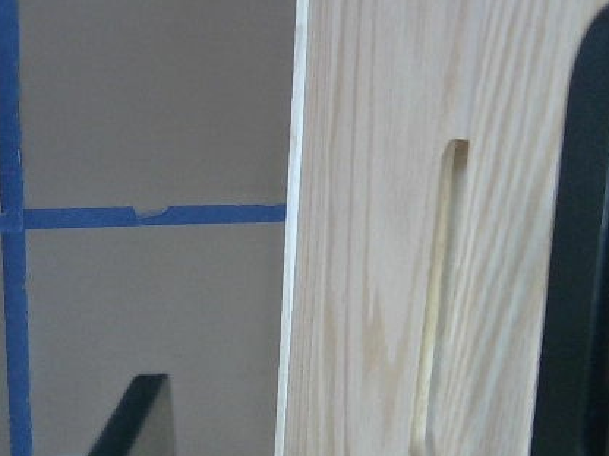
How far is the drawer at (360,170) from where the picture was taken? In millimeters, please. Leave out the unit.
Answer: 282
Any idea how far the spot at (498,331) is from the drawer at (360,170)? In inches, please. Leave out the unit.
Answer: 4.1
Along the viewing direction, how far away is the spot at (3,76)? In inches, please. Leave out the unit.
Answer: 11.9
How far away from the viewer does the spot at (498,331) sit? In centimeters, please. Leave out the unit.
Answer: 19.8
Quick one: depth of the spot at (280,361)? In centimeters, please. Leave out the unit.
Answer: 37.9
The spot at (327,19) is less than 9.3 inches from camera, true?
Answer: nope
